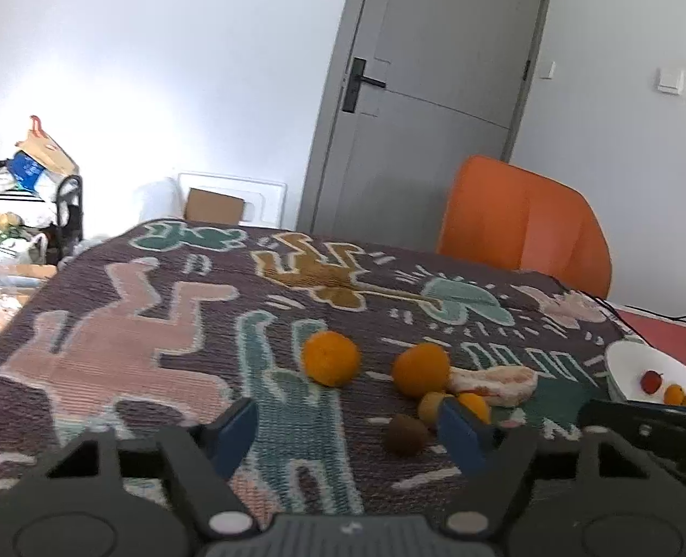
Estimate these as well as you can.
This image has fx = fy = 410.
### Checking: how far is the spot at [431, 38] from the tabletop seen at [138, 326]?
166.5 centimetres.

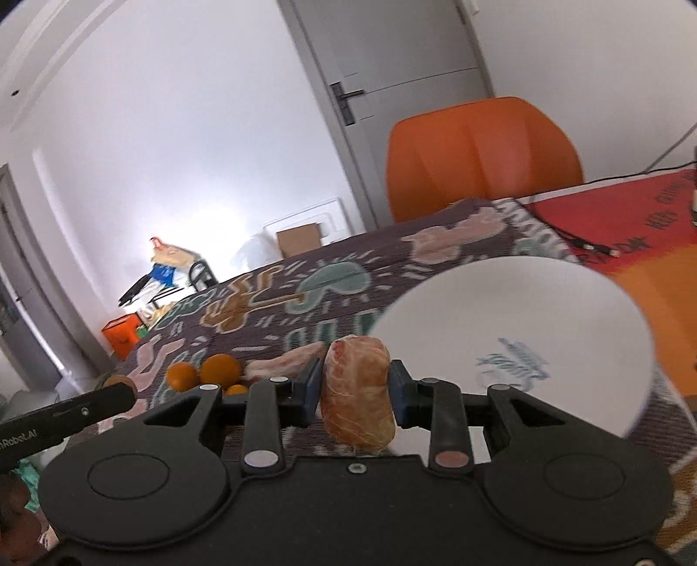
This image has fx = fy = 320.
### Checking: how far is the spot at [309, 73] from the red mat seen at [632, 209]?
152.8 centimetres.

